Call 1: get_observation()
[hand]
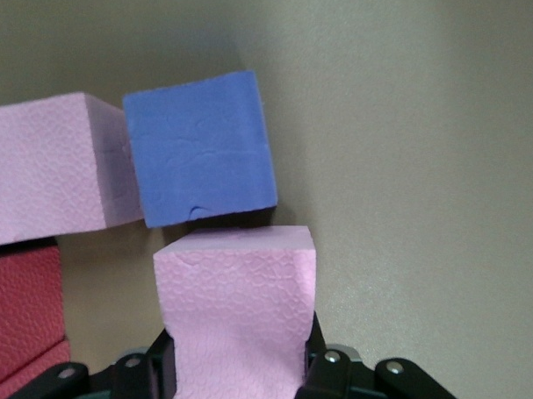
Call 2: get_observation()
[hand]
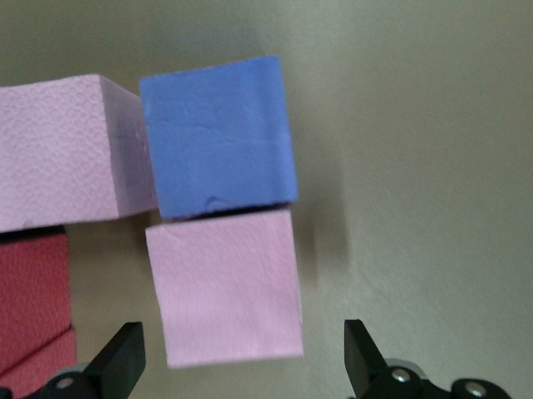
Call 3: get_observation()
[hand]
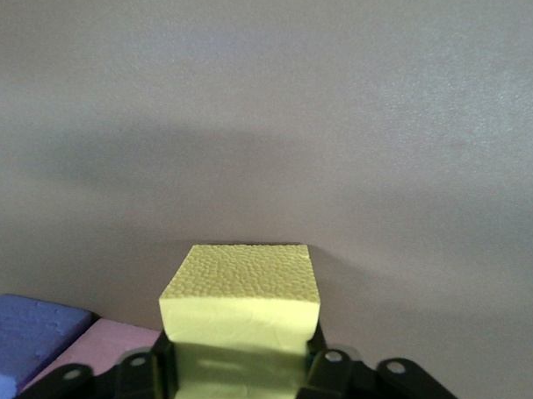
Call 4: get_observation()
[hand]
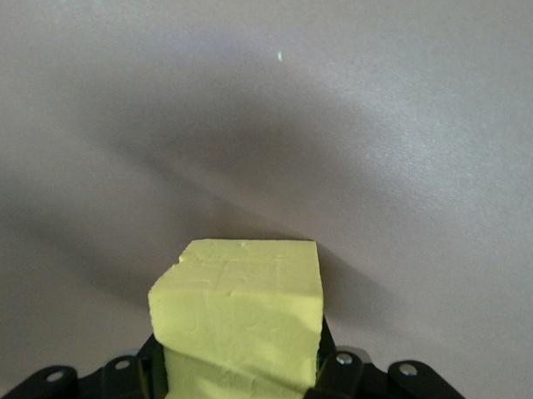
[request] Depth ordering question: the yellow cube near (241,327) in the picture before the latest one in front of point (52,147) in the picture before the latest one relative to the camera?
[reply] Yes.
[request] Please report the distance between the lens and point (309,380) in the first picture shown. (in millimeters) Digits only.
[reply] 100
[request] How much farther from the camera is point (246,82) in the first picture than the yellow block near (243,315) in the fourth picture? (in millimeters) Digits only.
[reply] 26
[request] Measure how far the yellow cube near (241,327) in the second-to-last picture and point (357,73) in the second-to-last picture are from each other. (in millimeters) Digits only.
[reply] 127
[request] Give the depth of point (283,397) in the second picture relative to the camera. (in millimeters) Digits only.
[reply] 203
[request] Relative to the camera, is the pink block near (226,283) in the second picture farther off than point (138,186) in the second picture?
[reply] No.
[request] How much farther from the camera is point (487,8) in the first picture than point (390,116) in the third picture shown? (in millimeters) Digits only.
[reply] 29
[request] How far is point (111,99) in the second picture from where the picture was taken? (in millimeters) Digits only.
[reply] 143
